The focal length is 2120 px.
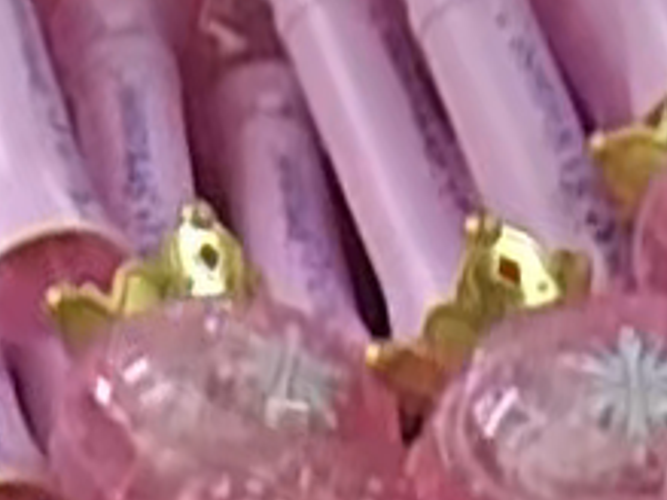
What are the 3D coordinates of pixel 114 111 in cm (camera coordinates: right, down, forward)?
(-7.4, -4.7, 71.4)

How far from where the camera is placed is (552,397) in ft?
1.696

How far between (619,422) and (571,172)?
0.496 feet

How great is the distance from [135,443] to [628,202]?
179 mm

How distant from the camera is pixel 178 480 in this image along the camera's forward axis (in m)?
0.538

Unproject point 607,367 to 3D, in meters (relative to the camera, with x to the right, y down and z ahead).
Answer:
(0.066, 0.028, 0.513)

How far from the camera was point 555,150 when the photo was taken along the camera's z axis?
2.121 ft

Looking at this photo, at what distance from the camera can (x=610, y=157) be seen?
63.1 cm

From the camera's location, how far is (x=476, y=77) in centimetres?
67.6

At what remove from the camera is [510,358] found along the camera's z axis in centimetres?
52.8

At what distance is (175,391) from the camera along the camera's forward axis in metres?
0.548

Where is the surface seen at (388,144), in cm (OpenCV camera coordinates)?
(1.8, -3.5, 70.0)

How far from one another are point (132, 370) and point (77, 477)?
0.031 meters

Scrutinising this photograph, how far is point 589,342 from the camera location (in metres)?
0.519

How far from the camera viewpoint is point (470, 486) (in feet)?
1.711

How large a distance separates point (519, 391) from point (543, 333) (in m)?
0.016
